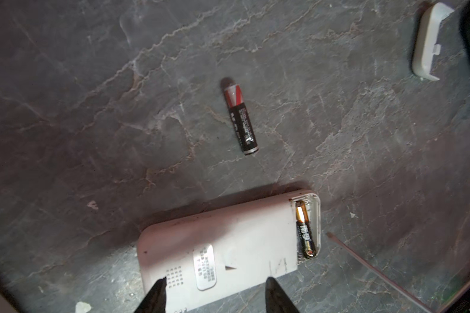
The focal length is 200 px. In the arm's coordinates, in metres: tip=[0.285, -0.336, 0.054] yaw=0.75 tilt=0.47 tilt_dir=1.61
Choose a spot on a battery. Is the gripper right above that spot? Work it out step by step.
Battery: pixel (232, 92)
Going straight down, the gripper lands at: (198, 259)
Gap right in the image ≈ 0.023 m
Gap up in the image ≈ 0.095 m
Image right, in the arm's axes = (cos(yaw), sin(yaw)) = (cos(0.75), sin(0.75)) = (0.732, 0.682)
Image up, in the arm's axes = (-sin(yaw), cos(yaw)) = (-0.682, 0.732)
Move = gap right × image right + gap up × image up = 0.023 × (0.732, 0.682) + 0.095 × (-0.682, 0.732) = (-0.048, 0.085) m
Goal = tip + move = (0.285, -0.336) + (-0.048, 0.085) = (0.237, -0.251) m
Distance to move = √((-0.048)² + 0.085²) = 0.098 m
Lined up (within 0.02 m)? 0.098 ≥ 0.02, so no
